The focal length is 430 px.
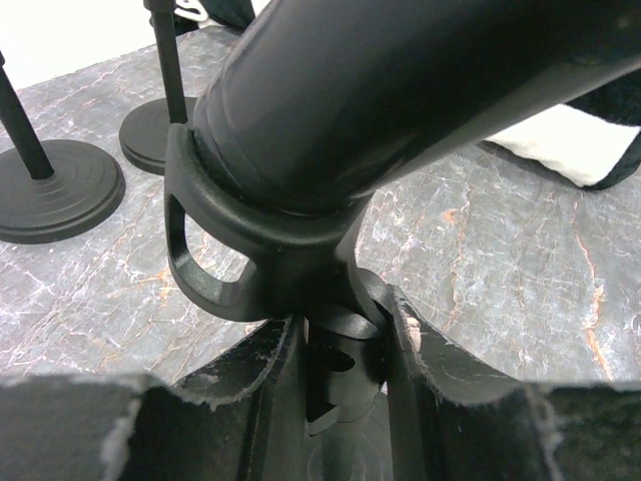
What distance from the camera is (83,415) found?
3.4cm

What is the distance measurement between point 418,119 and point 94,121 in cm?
46.5

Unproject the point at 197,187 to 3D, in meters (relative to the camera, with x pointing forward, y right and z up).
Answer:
(0.091, -0.025, 0.011)

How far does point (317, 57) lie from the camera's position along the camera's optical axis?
6.7 centimetres

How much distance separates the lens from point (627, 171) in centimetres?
42.4

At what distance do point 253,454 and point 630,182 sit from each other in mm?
566

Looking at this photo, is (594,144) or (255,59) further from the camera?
(594,144)

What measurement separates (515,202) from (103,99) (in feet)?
1.47

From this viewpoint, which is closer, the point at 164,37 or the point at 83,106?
the point at 164,37

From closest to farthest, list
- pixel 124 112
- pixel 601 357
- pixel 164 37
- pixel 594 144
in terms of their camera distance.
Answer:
pixel 601 357 → pixel 164 37 → pixel 594 144 → pixel 124 112

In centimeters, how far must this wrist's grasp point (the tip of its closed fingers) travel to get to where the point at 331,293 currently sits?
3.5

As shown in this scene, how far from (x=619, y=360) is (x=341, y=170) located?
0.35m

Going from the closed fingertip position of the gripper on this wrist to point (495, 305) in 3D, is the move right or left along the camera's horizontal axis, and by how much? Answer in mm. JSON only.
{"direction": "right", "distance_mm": 134}

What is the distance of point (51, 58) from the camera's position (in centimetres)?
51.2

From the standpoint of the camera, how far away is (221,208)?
0.296 ft

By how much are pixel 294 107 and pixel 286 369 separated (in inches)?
1.88

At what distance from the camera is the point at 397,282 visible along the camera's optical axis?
13.93 inches

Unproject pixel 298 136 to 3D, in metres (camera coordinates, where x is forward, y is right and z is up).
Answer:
(0.077, -0.004, 0.018)

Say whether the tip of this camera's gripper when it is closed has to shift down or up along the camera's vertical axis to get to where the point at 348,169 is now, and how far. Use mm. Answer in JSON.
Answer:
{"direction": "up", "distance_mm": 32}

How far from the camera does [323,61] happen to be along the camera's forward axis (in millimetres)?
67

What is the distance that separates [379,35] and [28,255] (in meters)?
0.36

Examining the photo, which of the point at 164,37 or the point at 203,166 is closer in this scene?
the point at 203,166

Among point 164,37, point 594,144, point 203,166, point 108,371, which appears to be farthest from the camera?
point 594,144

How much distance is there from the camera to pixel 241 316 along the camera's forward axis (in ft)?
0.38

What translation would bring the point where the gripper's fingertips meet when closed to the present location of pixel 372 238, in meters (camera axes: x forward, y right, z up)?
(0.232, 0.036, 0.020)

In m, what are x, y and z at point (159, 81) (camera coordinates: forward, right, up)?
(0.510, -0.183, 0.182)

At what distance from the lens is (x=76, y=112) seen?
0.46 m
